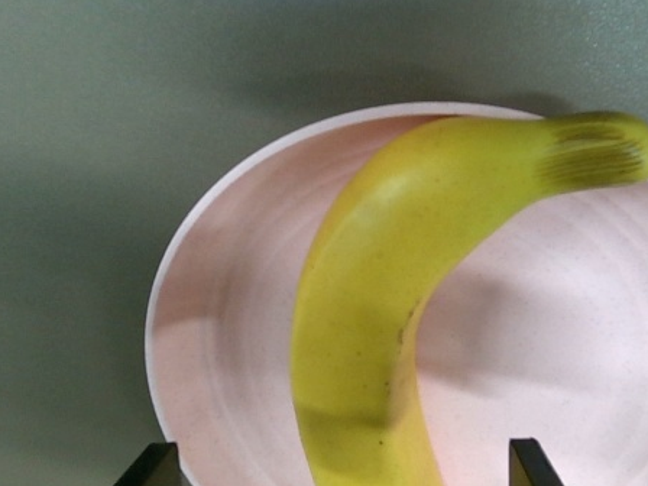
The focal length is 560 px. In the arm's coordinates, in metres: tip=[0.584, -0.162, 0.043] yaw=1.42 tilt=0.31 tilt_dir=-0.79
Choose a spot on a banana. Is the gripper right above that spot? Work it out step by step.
Banana: at (394, 376)
Going straight down, the gripper lands at: (346, 449)
Error right in the image ~ 0.013 m
Error up in the image ~ 0.023 m
Image right, in the arm's axes = (cos(yaw), sin(yaw)) = (cos(1.42), sin(1.42)) = (0.150, 0.989)
Image up, in the arm's axes = (-sin(yaw), cos(yaw)) = (-0.989, 0.150)
Move = error right * image right + error up * image up = 0.013 * (0.150, 0.989) + 0.023 * (-0.989, 0.150) = (-0.021, 0.016) m
Target = tip + move = (0.584, -0.162) + (-0.021, 0.016) = (0.563, -0.146) m
Length of the move = sqrt((-0.021)**2 + 0.016**2) = 0.026 m
Lined up (within 0.02 m)? 0.026 >= 0.02, so no
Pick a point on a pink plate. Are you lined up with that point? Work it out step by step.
Pink plate: at (640, 347)
Going straight down, the gripper lands at: (346, 449)
Error right in the image ~ 0.087 m
Error up in the image ~ 0.021 m
Image right, in the arm's axes = (cos(yaw), sin(yaw)) = (cos(1.42), sin(1.42)) = (0.150, 0.989)
Image up, in the arm's axes = (-sin(yaw), cos(yaw)) = (-0.989, 0.150)
Move = error right * image right + error up * image up = 0.087 * (0.150, 0.989) + 0.021 * (-0.989, 0.150) = (-0.008, 0.089) m
Target = tip + move = (0.584, -0.162) + (-0.008, 0.089) = (0.576, -0.073) m
Length of the move = sqrt((-0.008)**2 + 0.089**2) = 0.089 m
Lined up (within 0.02 m)? 0.089 >= 0.02, so no
